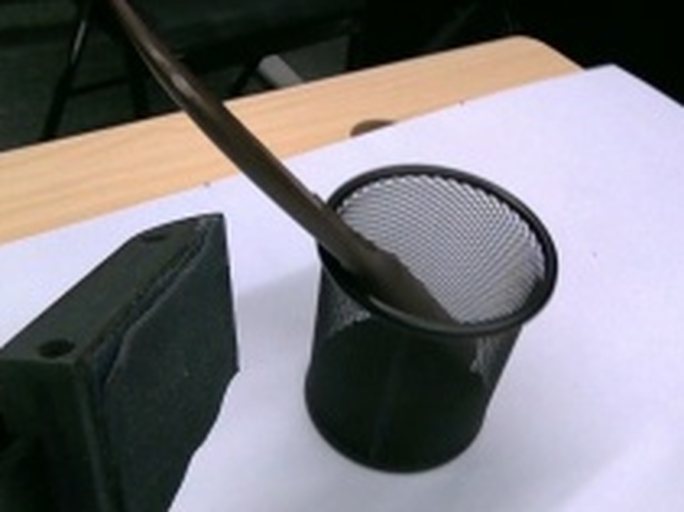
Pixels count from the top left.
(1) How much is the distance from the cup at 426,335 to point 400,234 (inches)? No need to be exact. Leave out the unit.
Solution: 3
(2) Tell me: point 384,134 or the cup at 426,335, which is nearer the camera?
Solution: cup at 426,335
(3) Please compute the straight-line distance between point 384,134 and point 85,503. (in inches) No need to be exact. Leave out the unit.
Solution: 16
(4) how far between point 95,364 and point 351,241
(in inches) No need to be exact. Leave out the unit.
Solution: 6
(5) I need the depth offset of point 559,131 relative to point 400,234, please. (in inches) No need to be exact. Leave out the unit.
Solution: 8
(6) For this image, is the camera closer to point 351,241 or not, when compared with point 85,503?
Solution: Nope.
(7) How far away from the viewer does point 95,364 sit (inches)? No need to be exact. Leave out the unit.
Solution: 3
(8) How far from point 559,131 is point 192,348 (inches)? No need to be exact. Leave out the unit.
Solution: 18
